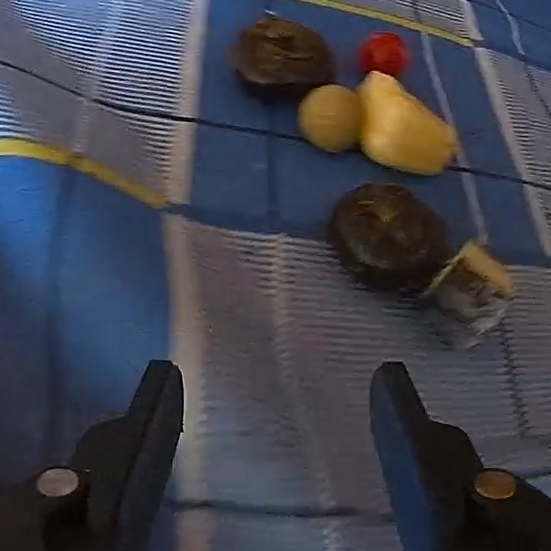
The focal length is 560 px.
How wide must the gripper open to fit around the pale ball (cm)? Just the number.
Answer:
2.7
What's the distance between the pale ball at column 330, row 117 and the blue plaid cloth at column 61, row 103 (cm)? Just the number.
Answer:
10.9
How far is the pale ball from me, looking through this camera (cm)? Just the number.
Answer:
22.9
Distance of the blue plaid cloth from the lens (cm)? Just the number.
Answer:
20.5
